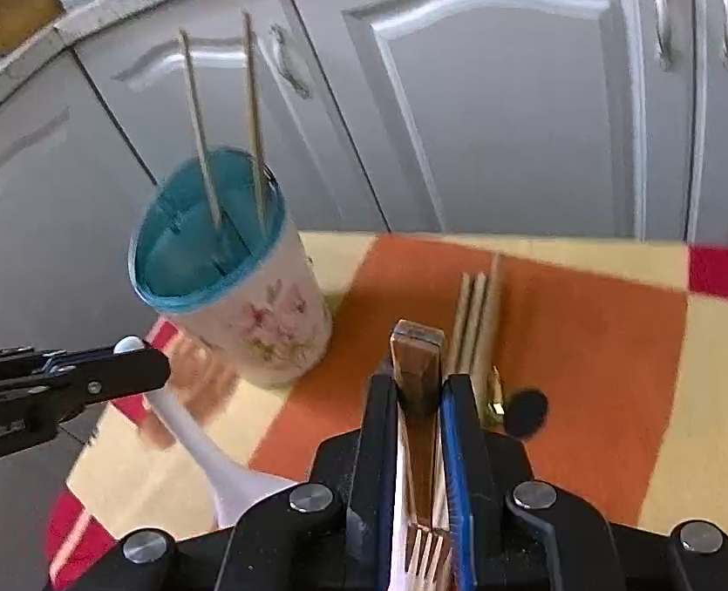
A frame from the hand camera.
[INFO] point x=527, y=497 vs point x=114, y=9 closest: point x=527, y=497
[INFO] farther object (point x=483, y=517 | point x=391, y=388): point x=391, y=388
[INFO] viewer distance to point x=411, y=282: 42.1 centimeters
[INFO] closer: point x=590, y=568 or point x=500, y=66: point x=590, y=568
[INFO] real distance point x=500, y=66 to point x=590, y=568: 56.8 centimeters
